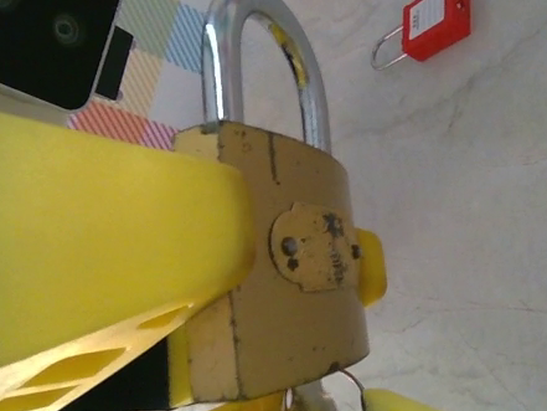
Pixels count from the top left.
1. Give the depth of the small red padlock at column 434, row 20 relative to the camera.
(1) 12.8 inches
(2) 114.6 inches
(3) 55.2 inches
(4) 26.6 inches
1
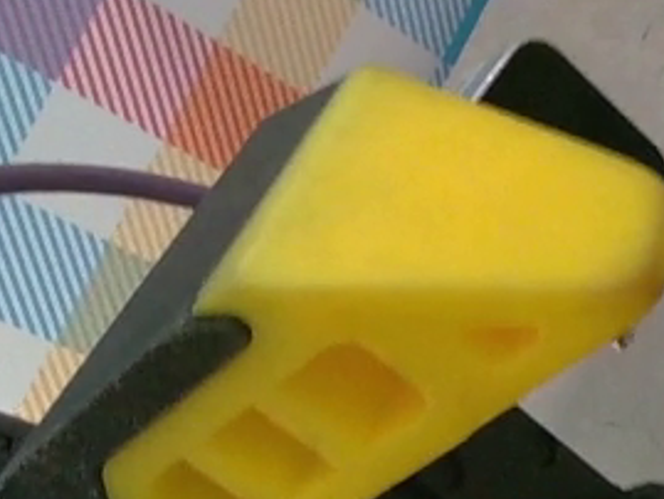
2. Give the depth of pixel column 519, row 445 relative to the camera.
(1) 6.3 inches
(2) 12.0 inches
1
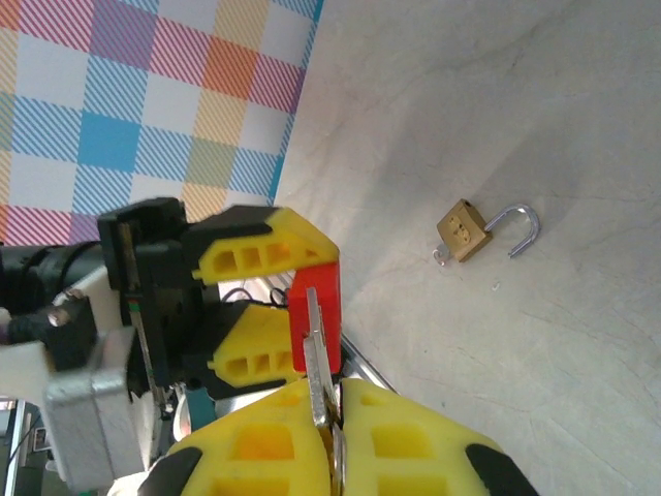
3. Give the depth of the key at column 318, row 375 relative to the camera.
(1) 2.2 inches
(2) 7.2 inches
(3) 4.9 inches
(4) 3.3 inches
4
